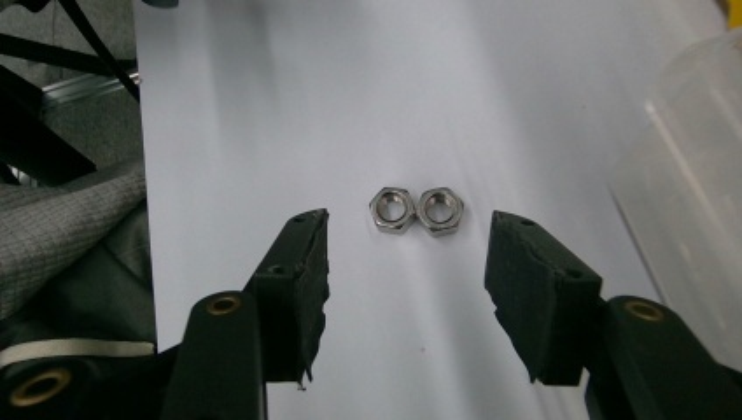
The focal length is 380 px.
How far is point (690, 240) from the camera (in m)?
0.171
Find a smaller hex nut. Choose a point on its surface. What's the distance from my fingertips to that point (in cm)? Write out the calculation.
Where the fingertips would meet: pixel (400, 232), depth ≈ 11.2 cm
Smaller hex nut: pixel (392, 223), depth ≈ 18.7 cm
Ahead = object depth - fingertip depth = 18.7 - 11.2 = 7.5 cm
Right of the fingertips ≈ 0.2 cm
Down from the fingertips ≈ 0.0 cm
Straight-line distance = sqrt(ahead^2 + right^2 + down^2) = sqrt(7.5^2 + 0.2^2 + 0.0^2) = 7.5 cm
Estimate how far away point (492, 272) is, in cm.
9.5
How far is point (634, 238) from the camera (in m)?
0.176
